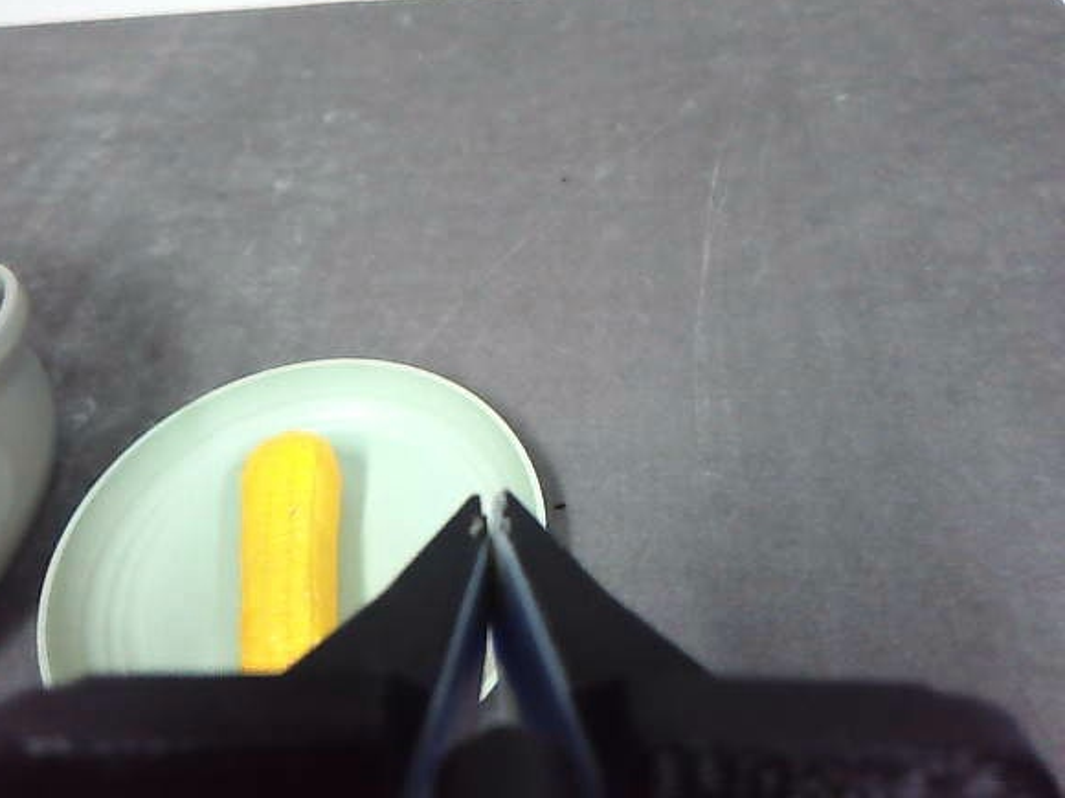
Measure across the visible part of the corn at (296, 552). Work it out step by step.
Real span ≈ 3.7 cm
Opposite edges: (241, 552), (336, 552)
Span in the image = 336 − 241 = 95 px
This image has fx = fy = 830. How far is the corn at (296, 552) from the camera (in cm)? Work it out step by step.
Distance = focal length × real span ÷ span in the image = 830 × 3.7 ÷ 95 = 32.3 cm
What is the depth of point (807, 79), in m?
0.590
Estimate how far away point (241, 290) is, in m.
0.487
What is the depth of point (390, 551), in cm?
35.3
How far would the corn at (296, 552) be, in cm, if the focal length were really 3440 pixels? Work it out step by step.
Distance = focal length × real span ÷ span in the image = 3440 × 3.7 ÷ 95 = 134.0 cm
